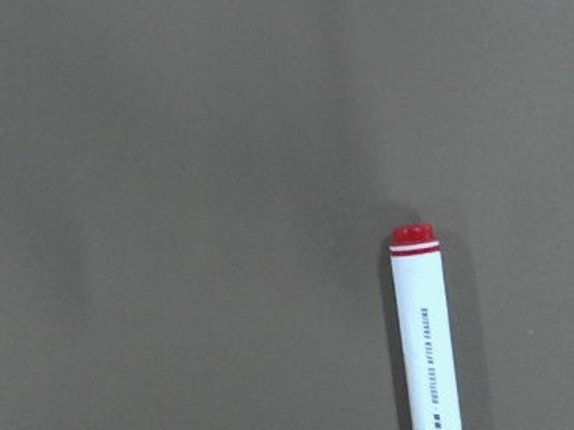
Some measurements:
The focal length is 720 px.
**Question:** distance the surface at (151, 361) and the surface at (161, 13)
**Answer:** roughly 11 centimetres

**Question:** Please report the distance between the lens and the surface at (448, 262).
**Answer:** roughly 23 centimetres

**Question:** What depth does the camera see the surface at (551, 284) at?
**Answer:** roughly 23 centimetres

**Question:** What's the range from the camera to the surface at (151, 361)?
**Answer:** roughly 24 centimetres

**Question:** How much distance separates the camera from the surface at (150, 228)?
**Answer:** roughly 24 centimetres

**Question:** What's the depth of the surface at (190, 31) in this frame?
**Answer:** roughly 24 centimetres

**Question:** From the surface at (150, 228), how far is the surface at (190, 31)?
**Answer:** roughly 7 centimetres

